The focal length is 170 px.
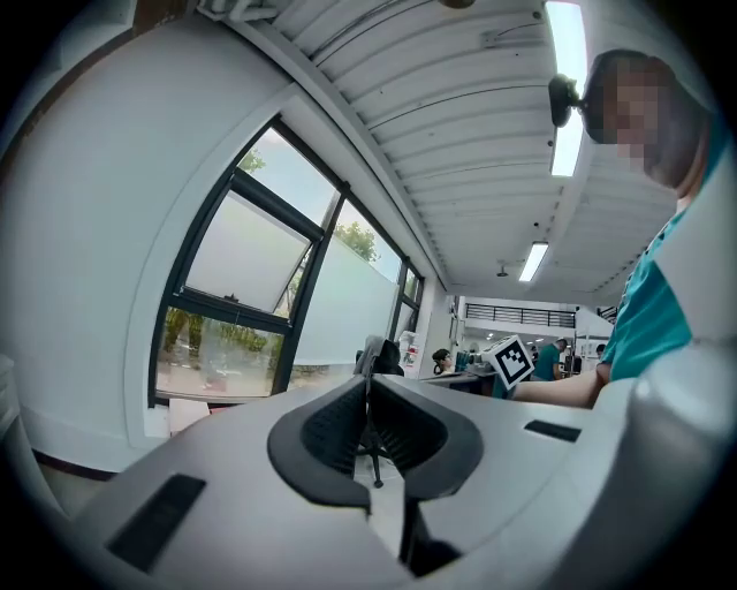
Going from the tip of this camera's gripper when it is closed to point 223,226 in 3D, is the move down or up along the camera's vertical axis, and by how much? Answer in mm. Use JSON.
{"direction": "up", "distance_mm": 499}

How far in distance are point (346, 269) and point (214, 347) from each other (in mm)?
1356

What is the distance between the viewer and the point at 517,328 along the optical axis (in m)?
4.700

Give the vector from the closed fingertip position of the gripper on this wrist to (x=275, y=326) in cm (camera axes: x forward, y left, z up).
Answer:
(109.7, 68.2, -21.0)

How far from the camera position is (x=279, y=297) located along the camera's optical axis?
138.2 centimetres

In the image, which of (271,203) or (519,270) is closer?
(271,203)

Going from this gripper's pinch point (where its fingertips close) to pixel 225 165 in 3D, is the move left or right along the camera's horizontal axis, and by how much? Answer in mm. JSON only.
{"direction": "left", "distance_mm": 771}

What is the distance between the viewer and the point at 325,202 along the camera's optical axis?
5.091ft

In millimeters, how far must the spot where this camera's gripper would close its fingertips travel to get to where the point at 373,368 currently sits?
1185

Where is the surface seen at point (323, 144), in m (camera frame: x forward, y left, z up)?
(1.232, 0.374, 1.283)

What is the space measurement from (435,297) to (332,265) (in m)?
2.659

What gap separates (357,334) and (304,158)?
194.0 cm

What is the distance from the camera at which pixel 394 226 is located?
221.7cm

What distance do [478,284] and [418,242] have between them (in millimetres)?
2453

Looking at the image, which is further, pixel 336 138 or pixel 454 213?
pixel 454 213

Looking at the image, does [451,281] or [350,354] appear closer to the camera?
[350,354]

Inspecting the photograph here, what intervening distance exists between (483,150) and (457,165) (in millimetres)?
292

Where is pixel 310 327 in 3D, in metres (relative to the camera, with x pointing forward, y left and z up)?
(1.520, 0.504, -0.329)

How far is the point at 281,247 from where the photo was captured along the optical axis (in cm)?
132.8

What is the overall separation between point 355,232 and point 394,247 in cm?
87.5

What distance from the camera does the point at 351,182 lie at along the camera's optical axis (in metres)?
1.634

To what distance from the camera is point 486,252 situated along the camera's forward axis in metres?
2.627

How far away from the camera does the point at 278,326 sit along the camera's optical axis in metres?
1.223

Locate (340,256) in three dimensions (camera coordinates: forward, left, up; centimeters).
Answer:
(174.9, 26.3, 36.1)

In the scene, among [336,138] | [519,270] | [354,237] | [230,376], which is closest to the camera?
[230,376]

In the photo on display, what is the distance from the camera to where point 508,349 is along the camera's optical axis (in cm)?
22.2

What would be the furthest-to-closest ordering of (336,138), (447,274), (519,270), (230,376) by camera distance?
(447,274) > (519,270) > (336,138) > (230,376)
